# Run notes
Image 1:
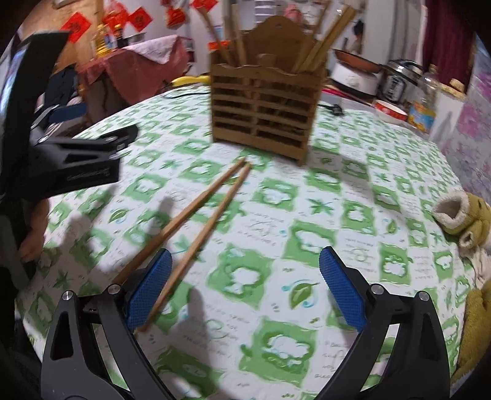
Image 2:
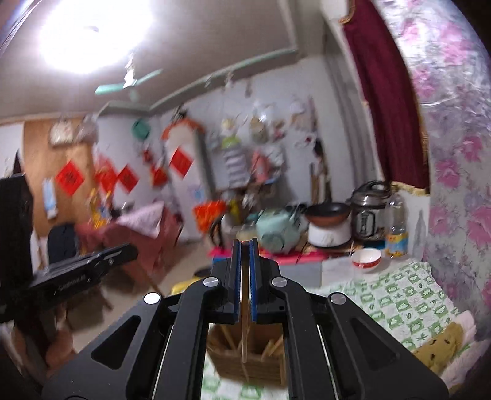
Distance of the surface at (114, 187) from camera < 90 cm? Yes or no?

No.

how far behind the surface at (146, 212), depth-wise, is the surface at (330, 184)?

Approximately 41.2 cm.

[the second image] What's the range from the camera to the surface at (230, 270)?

Approximately 9.2 cm.

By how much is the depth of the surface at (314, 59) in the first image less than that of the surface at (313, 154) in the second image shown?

209.2 cm.

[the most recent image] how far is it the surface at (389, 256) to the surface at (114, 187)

Approximately 289.8 cm.

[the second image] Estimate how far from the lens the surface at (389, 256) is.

Approximately 55.6 cm.

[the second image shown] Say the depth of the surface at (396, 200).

Approximately 54.6 cm.

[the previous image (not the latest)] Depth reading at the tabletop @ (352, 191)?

Approximately 20.4 cm.

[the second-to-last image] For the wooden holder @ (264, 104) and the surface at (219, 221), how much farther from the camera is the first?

Approximately 3.8 cm.

